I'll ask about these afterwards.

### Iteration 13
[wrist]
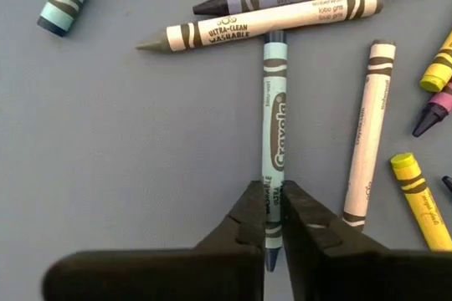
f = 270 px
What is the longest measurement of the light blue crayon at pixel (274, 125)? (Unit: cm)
That's around 9.0 cm.

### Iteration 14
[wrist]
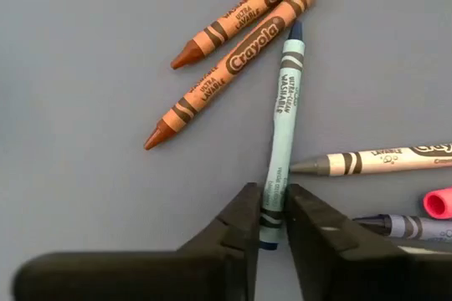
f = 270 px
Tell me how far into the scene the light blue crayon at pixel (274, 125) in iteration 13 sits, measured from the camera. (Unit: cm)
It's roughly 10.0 cm from the lens.
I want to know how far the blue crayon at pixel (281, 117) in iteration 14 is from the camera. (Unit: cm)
Close to 9.9 cm.
